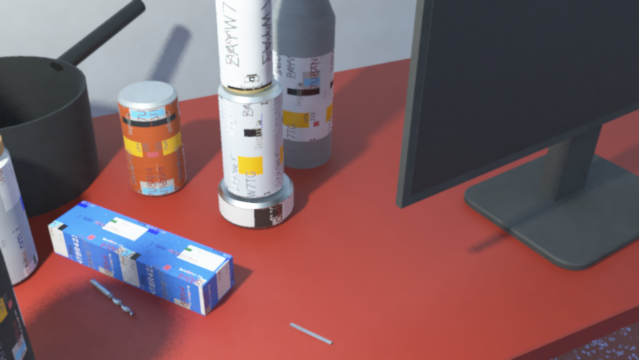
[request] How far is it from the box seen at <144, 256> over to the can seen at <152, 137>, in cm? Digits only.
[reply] 15.8
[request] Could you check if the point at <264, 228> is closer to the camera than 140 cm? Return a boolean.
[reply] True
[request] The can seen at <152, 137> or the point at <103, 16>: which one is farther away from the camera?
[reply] point at <103, 16>
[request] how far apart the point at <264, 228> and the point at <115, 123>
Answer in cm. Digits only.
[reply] 32.6
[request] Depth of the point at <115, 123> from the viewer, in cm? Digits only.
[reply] 92.6
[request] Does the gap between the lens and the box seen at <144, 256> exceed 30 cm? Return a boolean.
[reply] True
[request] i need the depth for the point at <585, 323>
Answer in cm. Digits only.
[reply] 62.3
